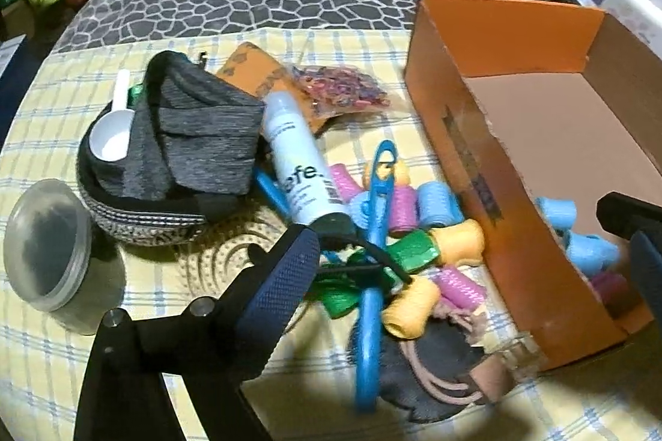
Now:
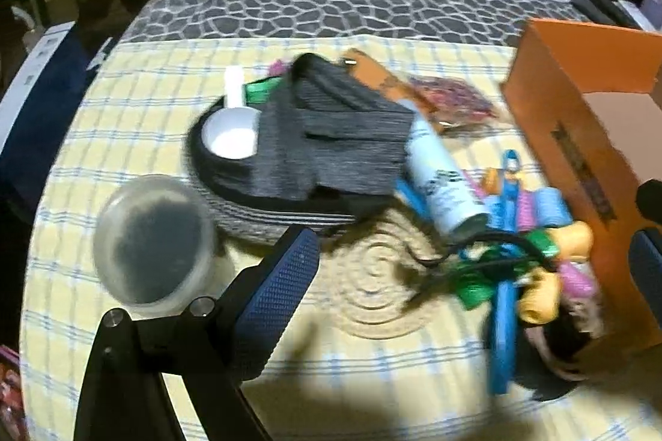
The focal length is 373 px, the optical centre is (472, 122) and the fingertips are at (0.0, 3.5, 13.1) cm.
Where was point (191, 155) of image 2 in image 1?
[80, 159]
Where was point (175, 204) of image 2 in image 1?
[64, 207]
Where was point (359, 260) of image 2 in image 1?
[226, 261]
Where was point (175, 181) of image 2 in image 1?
[62, 185]
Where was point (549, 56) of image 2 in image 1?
[435, 34]
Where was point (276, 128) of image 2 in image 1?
[142, 129]
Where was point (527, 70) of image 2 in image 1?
[420, 53]
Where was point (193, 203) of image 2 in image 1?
[75, 206]
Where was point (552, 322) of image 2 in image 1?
[421, 337]
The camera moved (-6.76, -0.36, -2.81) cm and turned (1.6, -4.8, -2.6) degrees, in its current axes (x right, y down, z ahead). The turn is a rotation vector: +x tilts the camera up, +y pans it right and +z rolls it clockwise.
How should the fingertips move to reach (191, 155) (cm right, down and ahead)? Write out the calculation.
In image 1: (80, 159)
Lens distortion: too large to triangulate
Depth by eye ≈ 18.4 cm
Right of the camera ≈ -17.6 cm
Down from the camera ≈ 2.1 cm
Offset = (right, down, depth) - fingertips = (-17.6, 2.1, 18.4) - (0.0, 3.5, 13.1) = (-17.6, -1.4, 5.3) cm
Between the fingers? no
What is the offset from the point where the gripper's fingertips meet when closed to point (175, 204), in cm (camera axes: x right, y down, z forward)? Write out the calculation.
In image 1: (64, 207)
Lens distortion: too large to triangulate
Depth by eye ≈ 15.5 cm
Right of the camera ≈ -16.7 cm
Down from the camera ≈ 4.6 cm
Offset = (right, down, depth) - fingertips = (-16.7, 4.6, 15.5) - (0.0, 3.5, 13.1) = (-16.7, 1.1, 2.4) cm
Between the fingers? no
